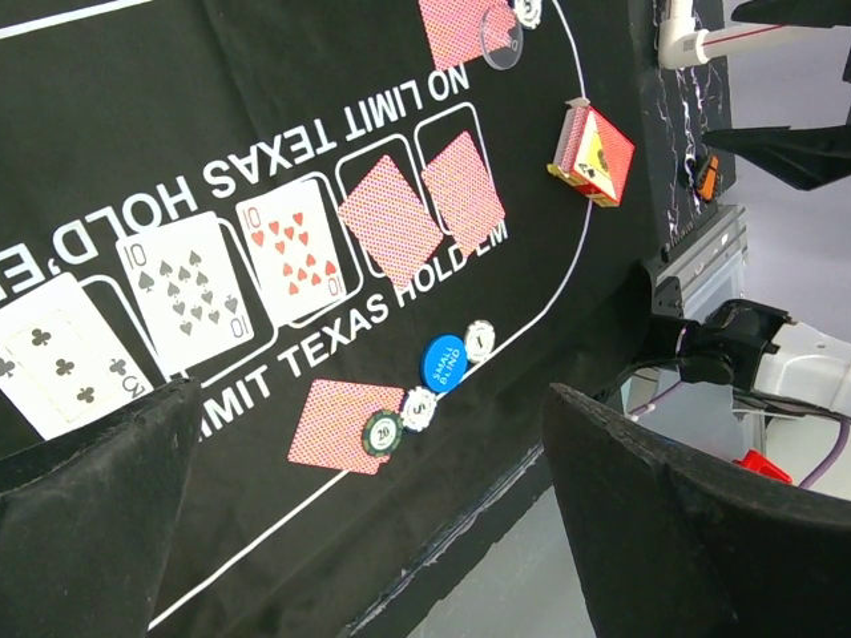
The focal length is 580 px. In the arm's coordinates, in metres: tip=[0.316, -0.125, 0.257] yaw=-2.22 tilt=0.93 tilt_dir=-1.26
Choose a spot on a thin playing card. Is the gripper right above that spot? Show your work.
Thin playing card: pixel (456, 176)
Going straight down, the gripper lands at: (124, 302)
Error right in the image ≈ 0.265 m
Error up in the image ≈ 0.088 m
Image right, in the arm's axes = (cos(yaw), sin(yaw)) = (cos(-2.22), sin(-2.22)) = (-0.605, -0.797)
Image up, in the arm's axes = (-sin(yaw), cos(yaw)) = (0.797, -0.605)
Move = error right · image right + error up · image up = 0.265 · (-0.605, -0.797) + 0.088 · (0.797, -0.605) = (-0.090, -0.264) m
New position = tip + move = (0.316, -0.125) + (-0.090, -0.264) = (0.226, -0.389) m
Length of the move = √((-0.090)² + (-0.264)²) = 0.279 m
Lined up (within 0.02 m)? 0.279 ≥ 0.02, so no
